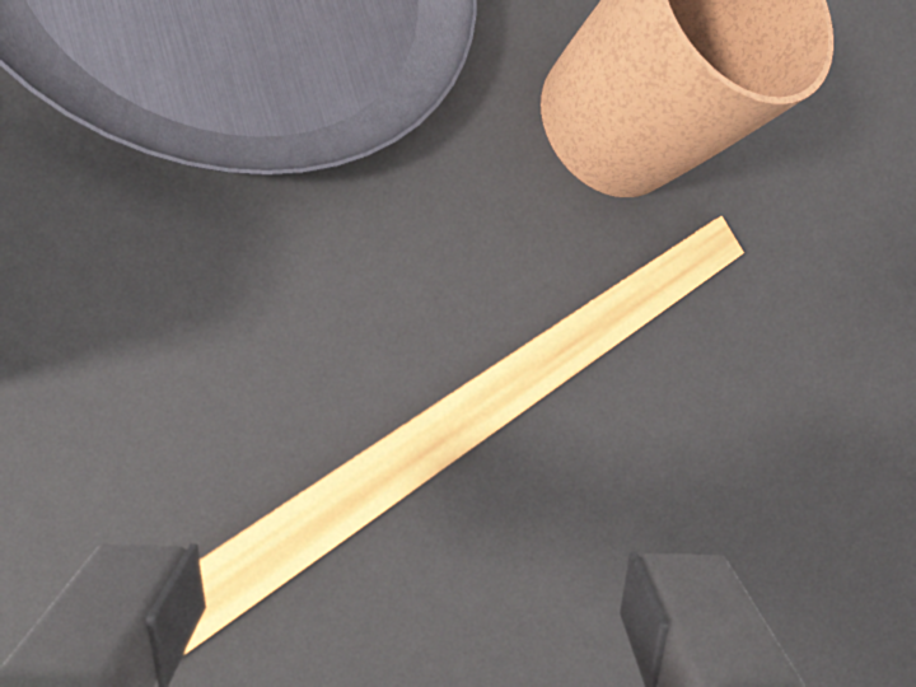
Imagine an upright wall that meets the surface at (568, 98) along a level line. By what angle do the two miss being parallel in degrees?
roughly 3°

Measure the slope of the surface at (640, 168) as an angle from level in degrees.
roughly 88°

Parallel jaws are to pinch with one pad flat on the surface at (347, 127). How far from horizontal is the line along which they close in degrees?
roughly 67°

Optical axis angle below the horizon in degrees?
roughly 67°

